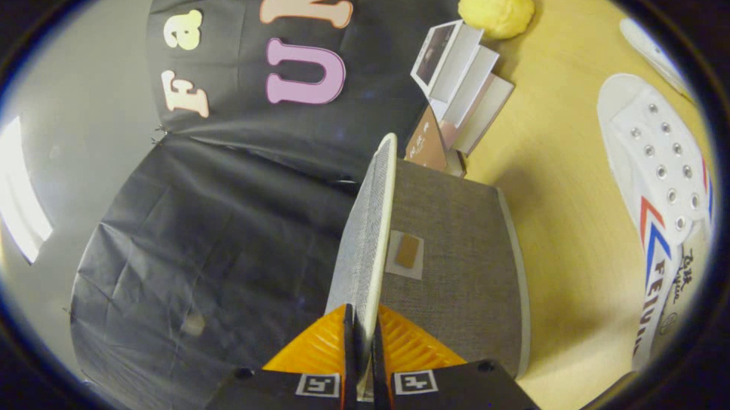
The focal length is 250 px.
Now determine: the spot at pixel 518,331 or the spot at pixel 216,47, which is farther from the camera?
The spot at pixel 216,47
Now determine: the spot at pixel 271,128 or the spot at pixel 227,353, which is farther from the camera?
The spot at pixel 271,128
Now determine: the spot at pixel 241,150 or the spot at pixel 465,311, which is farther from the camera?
The spot at pixel 241,150
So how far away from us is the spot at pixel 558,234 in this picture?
~19 cm
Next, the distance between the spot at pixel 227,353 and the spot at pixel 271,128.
~113 cm
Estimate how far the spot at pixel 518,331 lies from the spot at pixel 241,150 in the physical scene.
~138 cm
